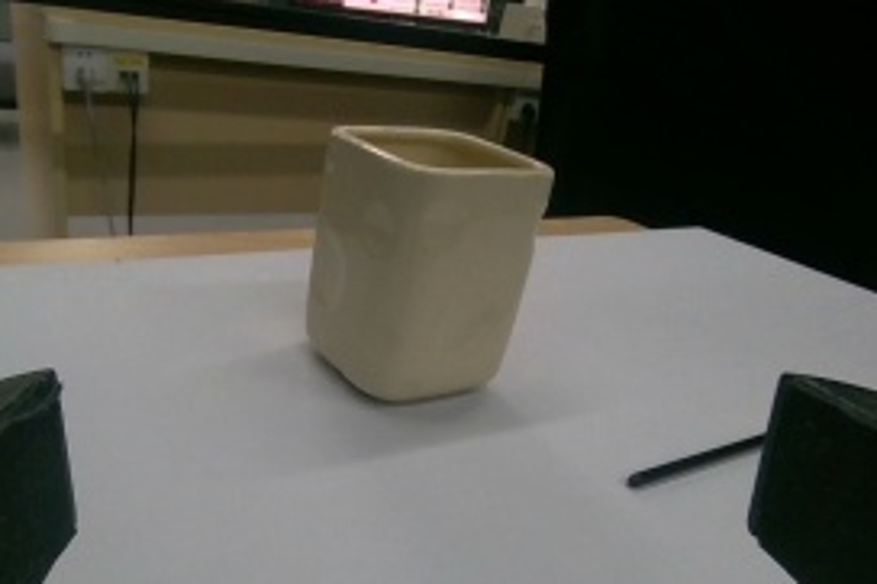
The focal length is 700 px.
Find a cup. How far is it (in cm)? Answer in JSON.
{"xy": [430, 198], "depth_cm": 26.9}
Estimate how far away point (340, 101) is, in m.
1.74
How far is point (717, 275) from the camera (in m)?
0.57
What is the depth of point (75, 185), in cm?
156.4
